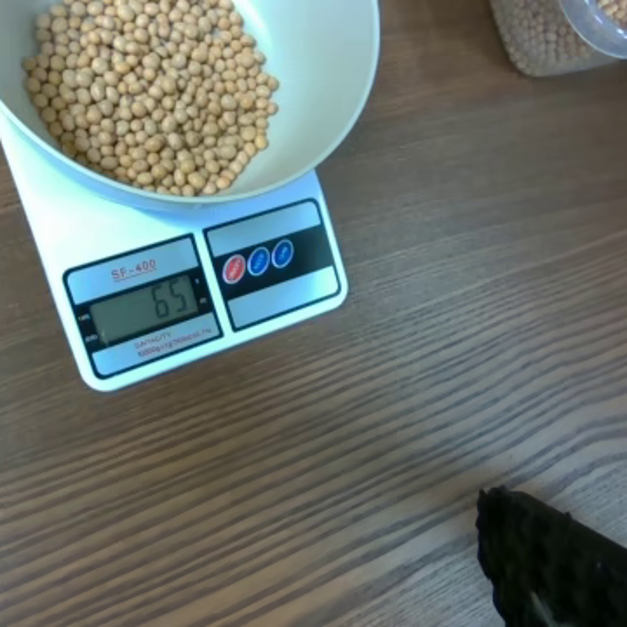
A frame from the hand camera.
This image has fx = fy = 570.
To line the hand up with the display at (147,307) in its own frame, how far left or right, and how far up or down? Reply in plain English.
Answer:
To line the gripper up with the display at (147,307) in its own frame, it should move 4.2 centimetres left and 4.8 centimetres down.
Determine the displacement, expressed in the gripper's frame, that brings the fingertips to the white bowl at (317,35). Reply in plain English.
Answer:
In the end effector's own frame, reaching the white bowl at (317,35) takes a move of 4.1 centimetres right, 7.4 centimetres up and 22.6 centimetres forward.
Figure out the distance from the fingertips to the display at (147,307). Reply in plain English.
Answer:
The distance separating the display at (147,307) from the fingertips is 19.4 centimetres.
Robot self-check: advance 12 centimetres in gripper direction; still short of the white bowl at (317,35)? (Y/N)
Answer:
Y.
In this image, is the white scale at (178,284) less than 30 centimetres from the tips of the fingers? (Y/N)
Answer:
Y.
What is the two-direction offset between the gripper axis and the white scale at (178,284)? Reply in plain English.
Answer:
The alignment correction needed for the white scale at (178,284) in the end effector's frame is 2.7 centimetres left and 4.0 centimetres down.
